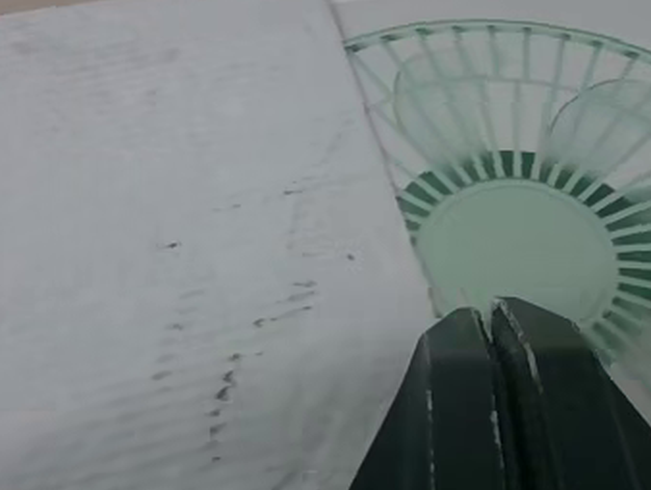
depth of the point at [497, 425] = 0.07 meters
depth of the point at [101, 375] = 0.10 meters
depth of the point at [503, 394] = 0.08 meters
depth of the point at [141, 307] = 0.11 meters
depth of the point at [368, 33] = 0.14 meters
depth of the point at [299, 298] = 0.10 meters
